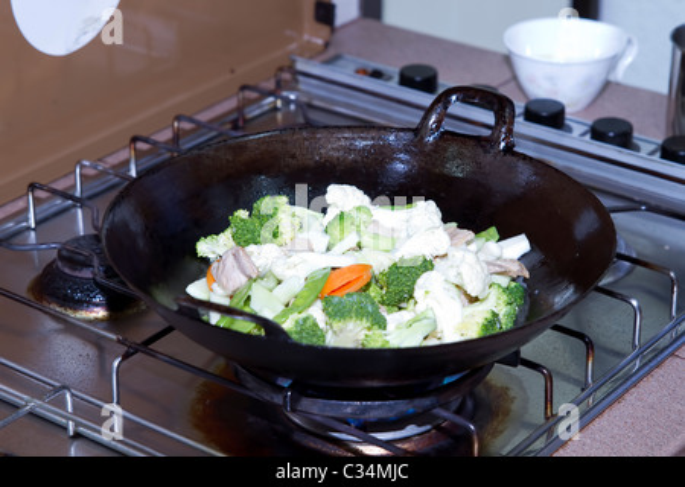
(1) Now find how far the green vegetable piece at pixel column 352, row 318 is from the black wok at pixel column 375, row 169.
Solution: Best guess: 22 centimeters.
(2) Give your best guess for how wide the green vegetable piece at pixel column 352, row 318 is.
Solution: 4 centimeters wide.
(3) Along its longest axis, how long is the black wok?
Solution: Roughly 37 centimeters at its longest.
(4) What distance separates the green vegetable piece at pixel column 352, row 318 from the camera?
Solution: The depth is 112 centimeters.
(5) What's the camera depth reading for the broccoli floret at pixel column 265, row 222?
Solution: 124 centimeters.
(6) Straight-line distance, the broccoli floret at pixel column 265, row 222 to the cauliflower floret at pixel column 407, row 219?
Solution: 10 centimeters or so.
